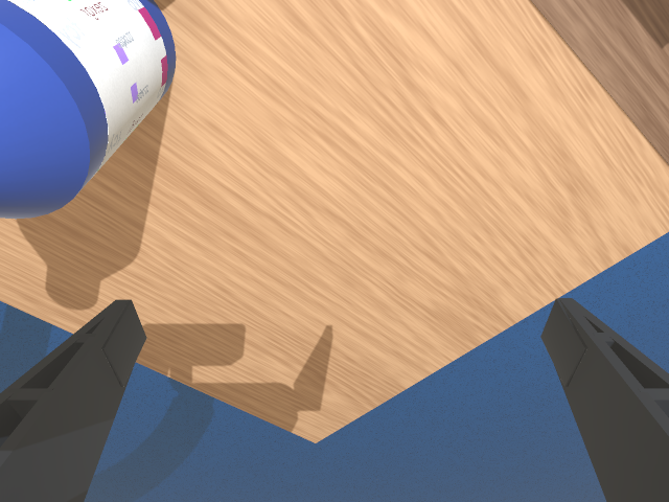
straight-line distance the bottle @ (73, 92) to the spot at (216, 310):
21.2cm.
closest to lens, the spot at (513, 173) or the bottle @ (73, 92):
The bottle @ (73, 92).
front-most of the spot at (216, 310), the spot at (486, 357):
The spot at (216, 310).
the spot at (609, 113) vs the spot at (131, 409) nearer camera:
The spot at (609, 113).
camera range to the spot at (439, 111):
23.0cm.
